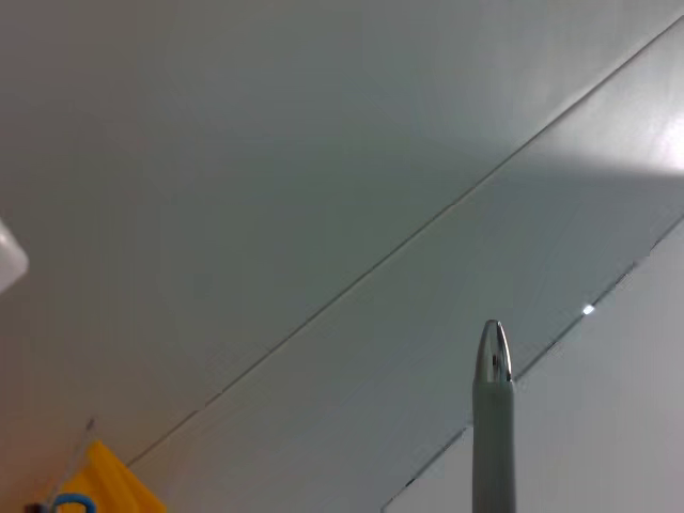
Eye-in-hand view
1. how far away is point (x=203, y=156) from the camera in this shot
Along the camera's viewing axis, point (x=203, y=156) is 44.0 cm out.
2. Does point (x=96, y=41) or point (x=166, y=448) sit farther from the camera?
Of point (x=96, y=41) and point (x=166, y=448), the one sitting further away is point (x=166, y=448).
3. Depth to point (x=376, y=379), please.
From the lens, point (x=376, y=379) is about 70.6 cm away.
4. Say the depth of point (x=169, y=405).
Along the camera's viewing axis, point (x=169, y=405) is 52.7 cm out.
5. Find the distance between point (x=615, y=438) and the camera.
The range from the camera to point (x=615, y=438) is 85.2 cm.
